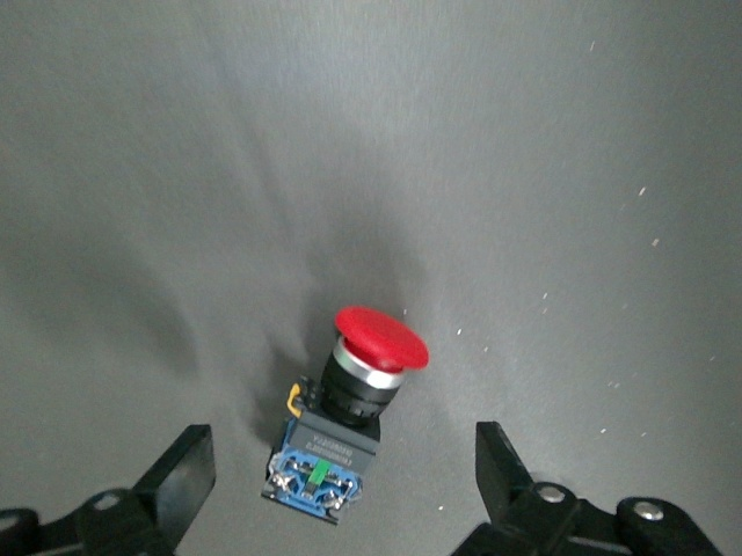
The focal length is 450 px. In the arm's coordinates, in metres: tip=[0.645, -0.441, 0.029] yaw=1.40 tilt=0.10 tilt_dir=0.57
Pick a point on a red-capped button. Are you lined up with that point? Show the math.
Red-capped button: at (344, 422)
Going straight down, the gripper lands at: (346, 451)
Gap right in the image ≈ -0.001 m
Gap up in the image ≈ 0.010 m
Image right, in the arm's axes = (cos(yaw), sin(yaw)) = (cos(1.40), sin(1.40)) = (0.170, 0.985)
Image up, in the arm's axes = (-sin(yaw), cos(yaw)) = (-0.985, 0.170)
Move = gap right × image right + gap up × image up = -0.001 × (0.170, 0.985) + 0.010 × (-0.985, 0.170) = (-0.010, 0.001) m
Goal = tip + move = (0.645, -0.441) + (-0.010, 0.001) = (0.635, -0.440) m
Distance to move = √((-0.010)² + 0.001²) = 0.010 m
Lined up (within 0.02 m)? 0.010 < 0.02, so yes
